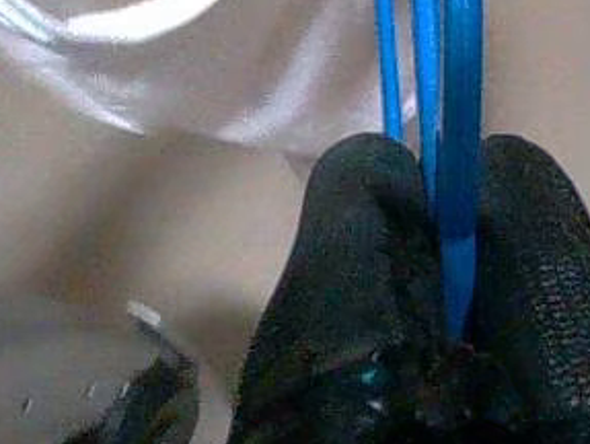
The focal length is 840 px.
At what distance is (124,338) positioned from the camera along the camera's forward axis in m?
0.478

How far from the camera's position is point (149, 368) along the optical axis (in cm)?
48.0

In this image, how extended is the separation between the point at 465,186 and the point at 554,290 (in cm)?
1.2

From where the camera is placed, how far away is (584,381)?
0.196 ft

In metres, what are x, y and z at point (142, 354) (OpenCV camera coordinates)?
(-0.083, 0.072, 0.483)

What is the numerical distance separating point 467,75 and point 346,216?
0.016 m

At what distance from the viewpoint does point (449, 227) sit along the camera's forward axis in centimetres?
7.3

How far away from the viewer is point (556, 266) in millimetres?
68

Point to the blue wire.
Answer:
(461, 44)

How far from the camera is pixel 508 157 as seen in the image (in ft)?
0.259

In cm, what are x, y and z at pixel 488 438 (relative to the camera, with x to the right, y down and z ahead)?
(1.4, 1.6, 6.1)

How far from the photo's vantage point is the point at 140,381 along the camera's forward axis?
18.54 inches

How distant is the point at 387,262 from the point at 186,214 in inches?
33.22

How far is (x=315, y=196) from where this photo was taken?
0.079 metres
